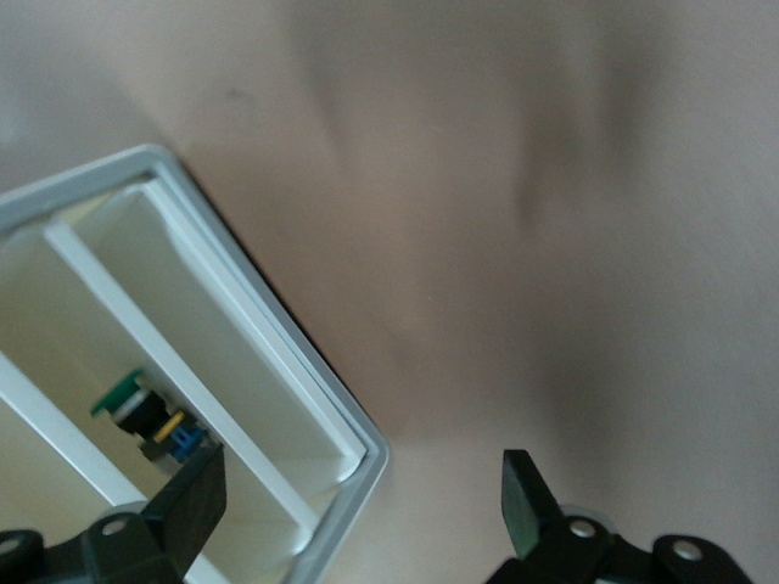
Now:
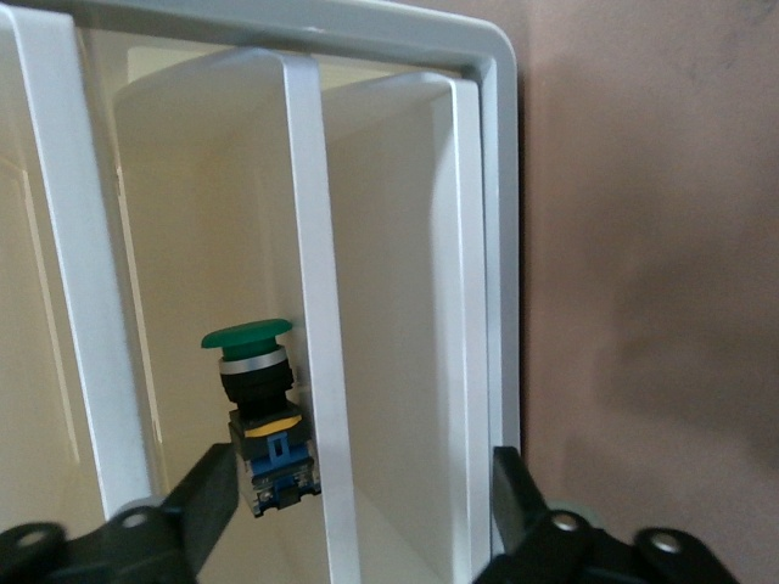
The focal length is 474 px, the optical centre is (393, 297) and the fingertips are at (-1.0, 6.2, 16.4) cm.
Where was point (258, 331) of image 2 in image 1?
[121, 386]
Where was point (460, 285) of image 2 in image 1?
[219, 282]
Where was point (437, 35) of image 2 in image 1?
[118, 168]
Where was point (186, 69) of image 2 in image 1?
out of view
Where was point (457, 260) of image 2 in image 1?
[207, 271]
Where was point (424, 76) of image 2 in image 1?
[124, 191]
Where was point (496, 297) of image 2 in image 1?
[244, 279]
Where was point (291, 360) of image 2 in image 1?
[155, 389]
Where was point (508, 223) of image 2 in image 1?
[224, 238]
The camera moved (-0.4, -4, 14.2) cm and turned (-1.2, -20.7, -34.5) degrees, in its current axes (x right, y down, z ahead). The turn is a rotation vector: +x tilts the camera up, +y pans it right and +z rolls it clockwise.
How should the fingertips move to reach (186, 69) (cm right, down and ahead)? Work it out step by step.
In image 1: out of view, so can't triangulate
Estimated depth ≈ 16.1 cm
Right of the camera = (x − centre x) × depth ÷ focal length = (186 − 393) × 16.1 ÷ 474 = -7.0 cm
Down from the camera = (y − centre y) × depth ÷ focal length = (69 − 297) × 16.1 ÷ 474 = -7.7 cm
From the fingertips = (right, down, depth) − fingertips = (-7.0, -7.7, 16.1) − (-1.0, 6.2, 16.4) = (-6.0, -13.9, -0.3) cm
Between the fingers? no
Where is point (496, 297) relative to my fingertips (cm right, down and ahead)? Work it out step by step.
In image 1: (244, 279)
Lens distortion: small
Without the rotation = (244, 279) rotated by (1.2, 20.7, 34.5) degrees = (448, 241)
Disparity in y = 241 − 297 = -56 px
Pixels from centre = 241 − 297 = -56 px
Depth = (focal length × move down − pixels from centre × move ahead) ÷ disparity = (474 × (-4) − (-56) × 14.2) ÷ (-56) = (-1896 − (-795.2)) ÷ (-56) = -1100.8 ÷ (-56) = 19.7 cm
Right of the camera = (x − centre x) × depth ÷ focal length = (496 − 393) × 19.7 ÷ 474 = 4.3 cm
Down from the camera = (y − centre y) × depth ÷ focal length = (297 − 297) × 19.7 ÷ 474 = 0.0 cm
From the fingertips = (right, down, depth) − fingertips = (4.3, 0.0, 19.7) − (-1.0, 6.2, 16.4) = (5.3, -6.2, 3.3) cm
Between the fingers? no
